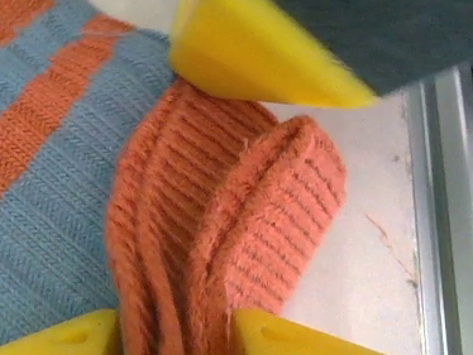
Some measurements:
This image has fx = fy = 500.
the sock at (224, 202) depth estimate = 10cm
Camera frame vertical offset sign from the tool axis for the sock at (224, 202) = up
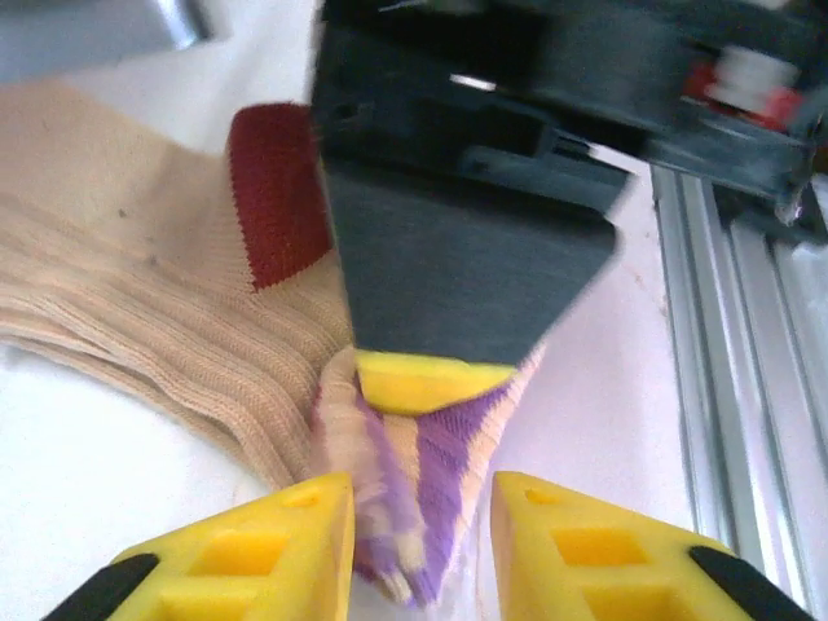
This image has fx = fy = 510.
the tan sock at (131, 285) depth estimate = 14cm
Camera frame vertical offset sign from the tool axis for the tan sock at (131, 285) = up
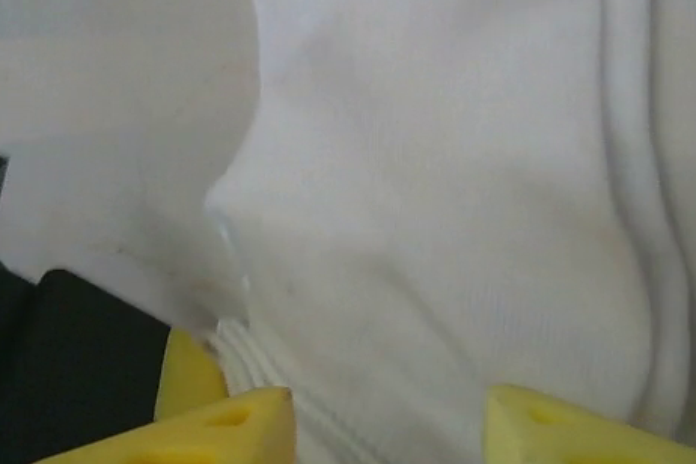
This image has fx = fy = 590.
the white ribbed fabric sock at (439, 208) depth estimate = 12cm
Camera frame vertical offset sign from the tool axis for the white ribbed fabric sock at (439, 208) = up
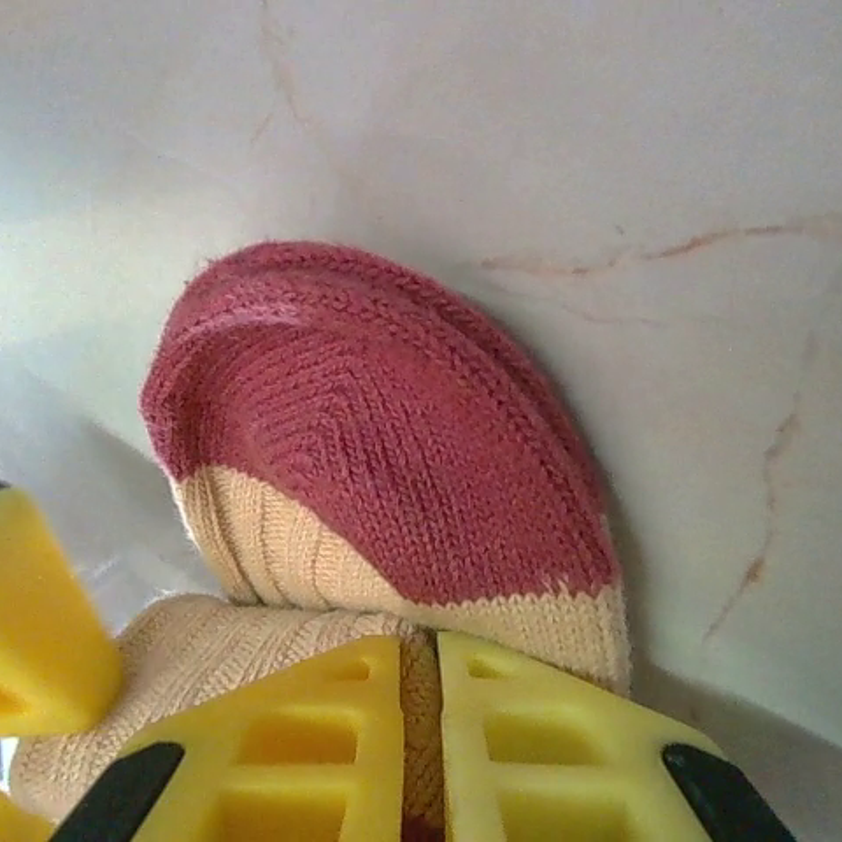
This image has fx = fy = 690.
the sock at (365, 456) depth estimate = 9cm
Camera frame vertical offset sign from the tool axis for the sock at (365, 456) = up
